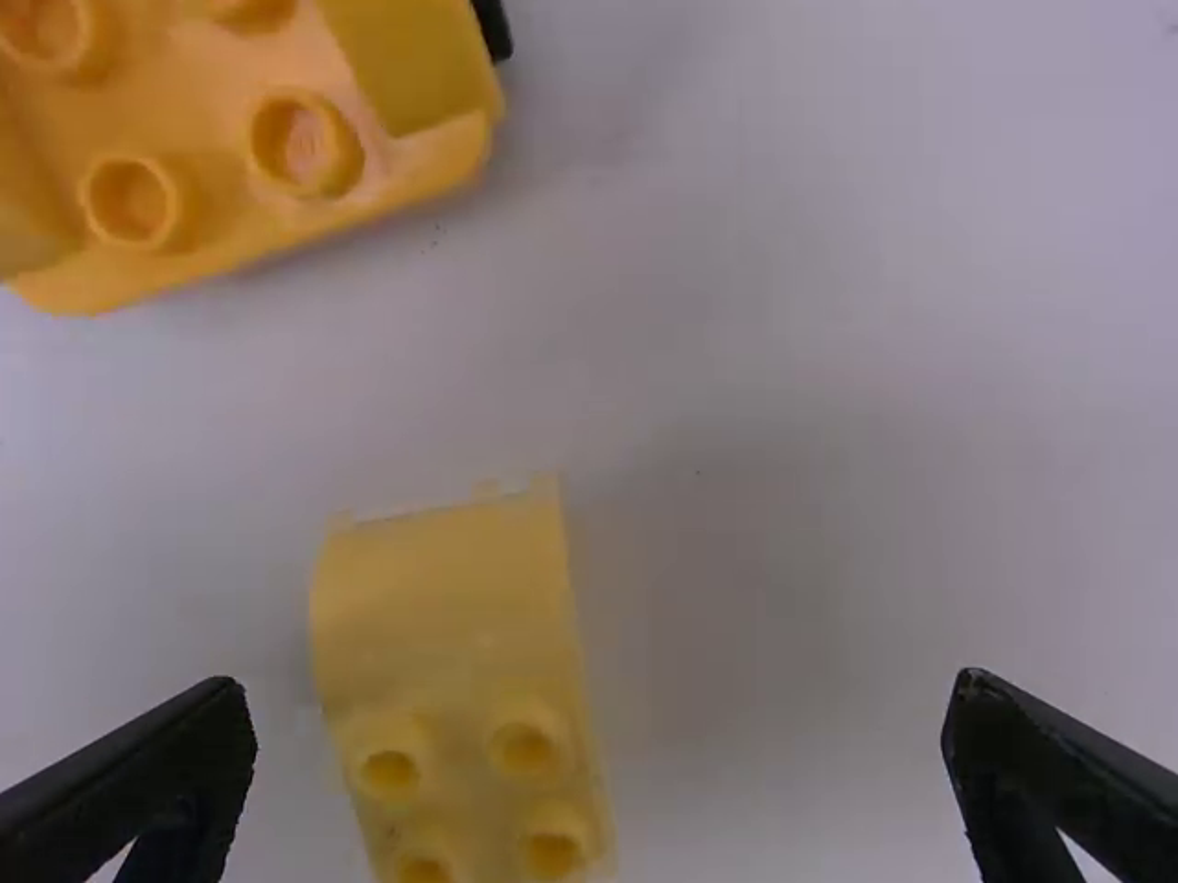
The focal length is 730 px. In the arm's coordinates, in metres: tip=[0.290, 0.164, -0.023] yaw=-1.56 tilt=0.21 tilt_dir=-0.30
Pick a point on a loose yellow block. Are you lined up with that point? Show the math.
Loose yellow block: pixel (451, 635)
Spot straight below the gripper: (596, 714)
Gap right in the image ≈ -0.018 m
Gap up in the image ≈ 0.016 m
Image right, in the arm's axes = (cos(yaw), sin(yaw)) = (cos(-1.56), sin(-1.56)) = (0.011, -1.000)
Image up, in the arm's axes = (-sin(yaw), cos(yaw)) = (1.000, 0.011)
Move = gap right × image right + gap up × image up = -0.018 × (0.011, -1.000) + 0.016 × (1.000, 0.011) = (0.016, 0.018) m
Target = tip + move = (0.290, 0.164) + (0.016, 0.018) = (0.306, 0.182) m
Length of the move = √(0.016² + 0.018²) = 0.024 m
Lined up (within 0.02 m)? 0.024 ≥ 0.02, so no
